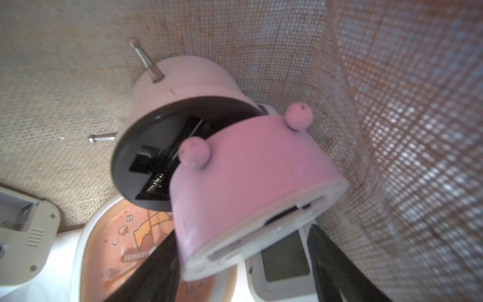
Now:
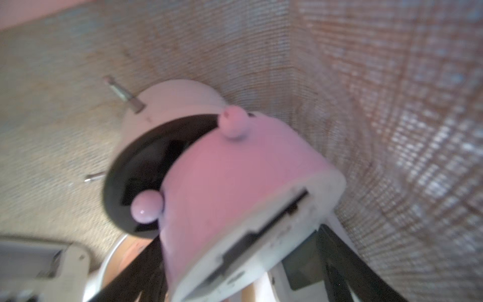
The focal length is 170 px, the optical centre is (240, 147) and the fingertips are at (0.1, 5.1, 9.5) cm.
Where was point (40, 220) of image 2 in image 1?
[17, 168]
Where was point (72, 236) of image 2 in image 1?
[46, 192]
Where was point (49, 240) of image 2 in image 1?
[20, 191]
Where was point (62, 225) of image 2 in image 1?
[40, 178]
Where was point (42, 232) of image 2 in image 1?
[15, 180]
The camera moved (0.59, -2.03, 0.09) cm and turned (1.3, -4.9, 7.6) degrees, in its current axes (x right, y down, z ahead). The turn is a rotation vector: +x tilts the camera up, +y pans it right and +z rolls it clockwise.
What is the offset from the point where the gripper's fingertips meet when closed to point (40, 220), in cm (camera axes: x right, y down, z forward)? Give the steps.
Match in image 1: (17, 168)
Lens distortion: small, but non-square pixels can throw off triangulation
Estimated depth ≈ 14.8 cm
Right of the camera ≈ -17.5 cm
Down from the camera ≈ 6.0 cm
From the fingertips = (right, down, depth) - fingertips = (-17.5, 6.0, 14.8) - (0.1, 5.1, 9.5) = (-17.6, 0.9, 5.3) cm
Between the fingers? no
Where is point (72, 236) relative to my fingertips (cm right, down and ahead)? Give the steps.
Match in image 1: (46, 192)
Lens distortion: small, but non-square pixels can throw off triangulation
Estimated depth ≈ 16.4 cm
Right of the camera ≈ -16.3 cm
Down from the camera ≈ 8.1 cm
From the fingertips = (right, down, depth) - fingertips = (-16.3, 8.1, 16.4) - (0.1, 5.1, 9.5) = (-16.4, 3.0, 6.9) cm
Between the fingers? no
